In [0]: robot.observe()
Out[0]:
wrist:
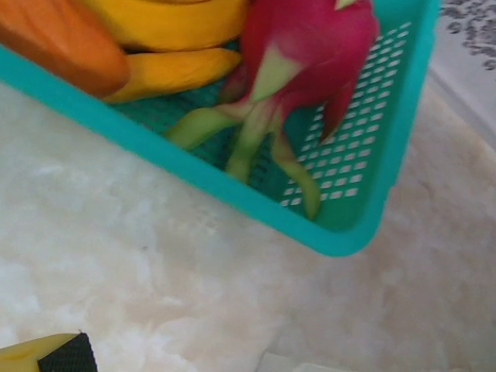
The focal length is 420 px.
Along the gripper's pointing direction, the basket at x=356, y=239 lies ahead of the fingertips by 13.9 cm.
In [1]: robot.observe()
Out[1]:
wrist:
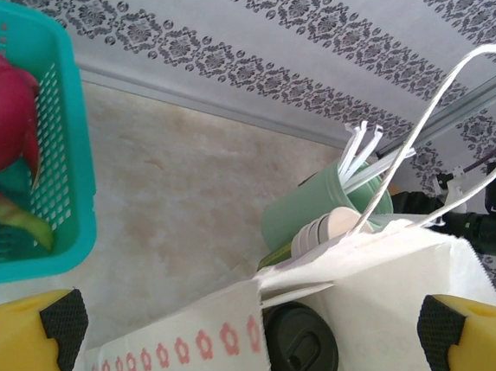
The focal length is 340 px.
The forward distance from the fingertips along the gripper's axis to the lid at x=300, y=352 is 13.8 cm.
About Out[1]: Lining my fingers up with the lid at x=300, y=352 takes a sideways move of 4.4 cm to the right.
